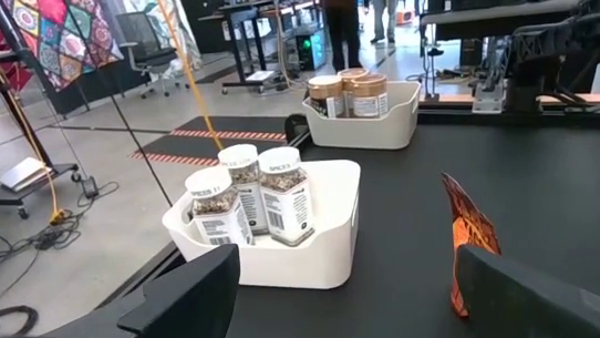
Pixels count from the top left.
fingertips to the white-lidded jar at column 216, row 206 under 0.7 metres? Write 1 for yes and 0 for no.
1
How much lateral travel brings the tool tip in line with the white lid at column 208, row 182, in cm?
11.7 centimetres to the left
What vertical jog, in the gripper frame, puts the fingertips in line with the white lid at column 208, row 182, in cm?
4.8 centimetres down
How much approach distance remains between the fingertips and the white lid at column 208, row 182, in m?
~0.248 metres
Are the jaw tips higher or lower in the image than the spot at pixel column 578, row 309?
higher
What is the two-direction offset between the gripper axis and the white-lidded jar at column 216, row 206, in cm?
10.9 centimetres to the left and 7.1 centimetres down
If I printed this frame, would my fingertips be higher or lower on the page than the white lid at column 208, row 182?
lower
